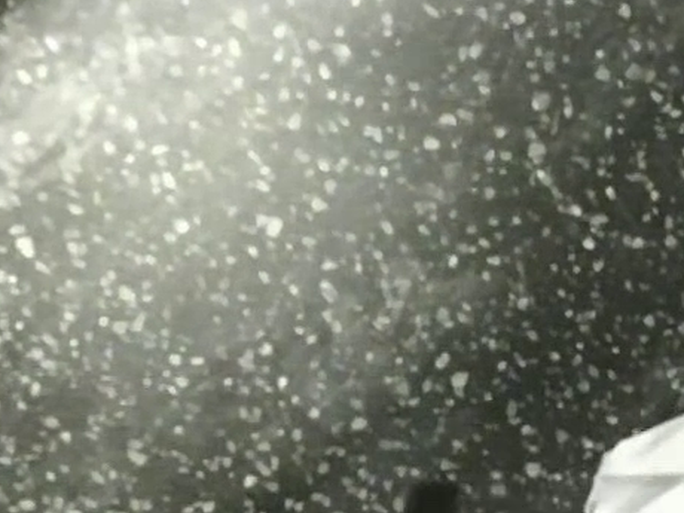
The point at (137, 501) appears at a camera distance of 209 millimetres.
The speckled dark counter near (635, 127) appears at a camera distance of 183 millimetres.
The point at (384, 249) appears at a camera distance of 193 millimetres.
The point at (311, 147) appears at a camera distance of 191 millimetres.
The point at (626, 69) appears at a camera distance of 181 millimetres.
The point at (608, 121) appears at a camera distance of 184 millimetres.
